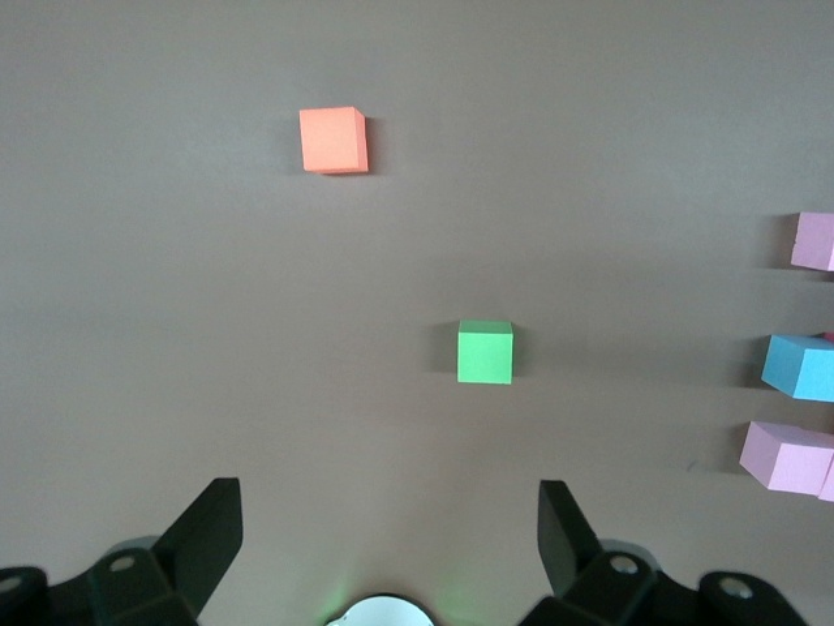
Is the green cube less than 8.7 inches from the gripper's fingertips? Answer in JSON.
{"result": false}
